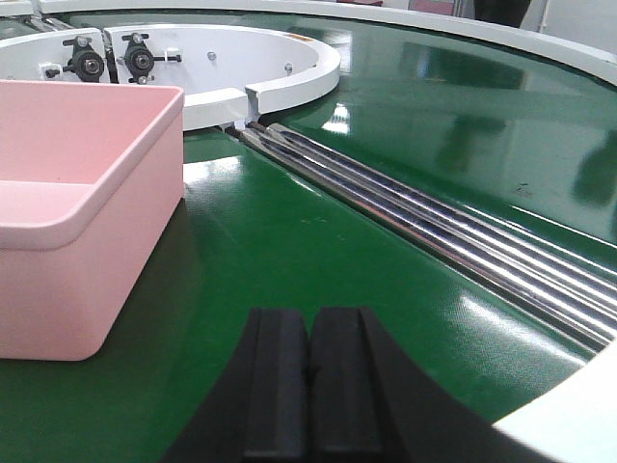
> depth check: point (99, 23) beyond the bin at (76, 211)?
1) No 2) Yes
2
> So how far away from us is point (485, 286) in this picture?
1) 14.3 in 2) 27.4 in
1
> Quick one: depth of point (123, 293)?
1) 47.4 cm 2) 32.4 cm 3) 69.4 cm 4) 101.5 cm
2
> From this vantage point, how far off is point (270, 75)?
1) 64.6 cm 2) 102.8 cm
2
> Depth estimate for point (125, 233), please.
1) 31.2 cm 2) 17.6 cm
1
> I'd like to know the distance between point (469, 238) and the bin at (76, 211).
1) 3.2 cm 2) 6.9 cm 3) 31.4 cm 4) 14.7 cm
3
